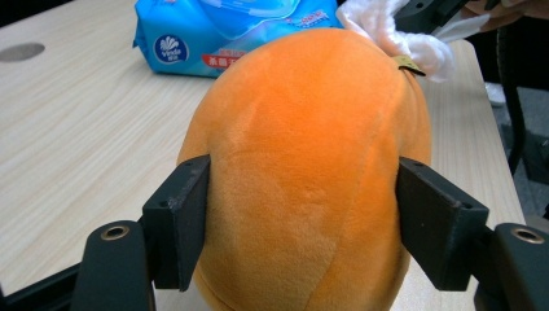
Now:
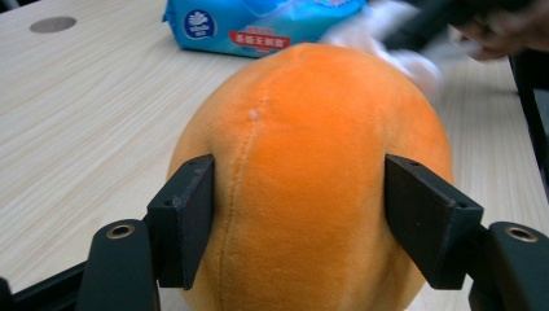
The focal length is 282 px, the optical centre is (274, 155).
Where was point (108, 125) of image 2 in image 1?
[78, 160]
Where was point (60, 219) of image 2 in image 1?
[24, 270]
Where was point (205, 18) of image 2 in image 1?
[176, 43]
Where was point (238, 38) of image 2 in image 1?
[212, 61]
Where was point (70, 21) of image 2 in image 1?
[39, 47]
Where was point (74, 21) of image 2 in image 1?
[43, 47]
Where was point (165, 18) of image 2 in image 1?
[135, 44]
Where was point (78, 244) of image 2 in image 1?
hidden
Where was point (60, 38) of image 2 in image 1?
[27, 67]
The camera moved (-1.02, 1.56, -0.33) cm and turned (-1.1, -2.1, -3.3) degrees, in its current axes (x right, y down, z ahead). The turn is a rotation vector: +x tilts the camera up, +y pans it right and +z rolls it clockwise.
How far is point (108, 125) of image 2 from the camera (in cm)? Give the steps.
In image 1: (78, 160)
Lens distortion: small
Corrected for the turn = (78, 160) rotated by (1.1, 2.1, 3.3) degrees = (93, 144)
Parallax in y = 144 - 125 = 19 px
Pixels from centre = 144 - 155 = -11 px
Depth = (focal length × move down - pixels from centre × move ahead) / parallax = (282 × 1.56 - (-11) × (-0.33)) / 19 = (439.92 - 3.63) / 19 = 436.29 / 19 = 23.0 cm
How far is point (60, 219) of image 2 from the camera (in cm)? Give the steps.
In image 1: (24, 270)
Lens distortion: small
Corrected for the turn = (24, 270) rotated by (1.1, 2.1, 3.3) degrees = (38, 247)
Parallax in y = 247 - 219 = 28 px
Pixels from centre = 247 - 155 = 92 px
Depth = (focal length × move down - pixels from centre × move ahead) / parallax = (282 × 1.56 - 92 × (-0.33)) / 28 = (439.92 - (-30.36)) / 28 = 470.28 / 28 = 16.8 cm
